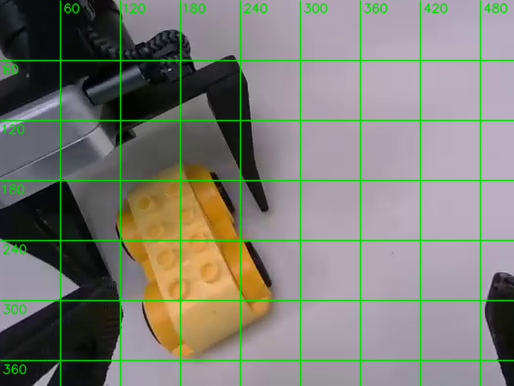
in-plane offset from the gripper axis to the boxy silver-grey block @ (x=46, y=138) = Left by 3 in, up by 1 in
